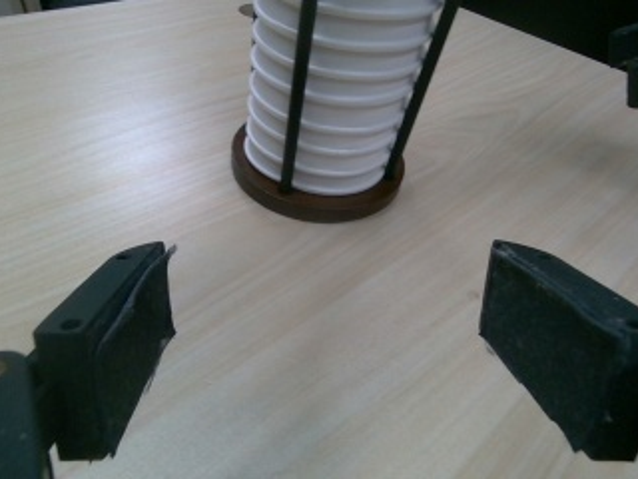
Given the surface at x=349, y=440 and the surface at x=491, y=226, return the one farther from the camera.
the surface at x=491, y=226
how far is it the surface at x=461, y=268 to the surface at x=491, y=226
4.4 cm
dist the surface at x=427, y=42 to the surface at x=32, y=222?
21.4 cm
Less than 9.4 cm between the lens and the surface at x=32, y=222?
no
From this vantage point, how far off is the surface at x=238, y=462?
15.0 cm
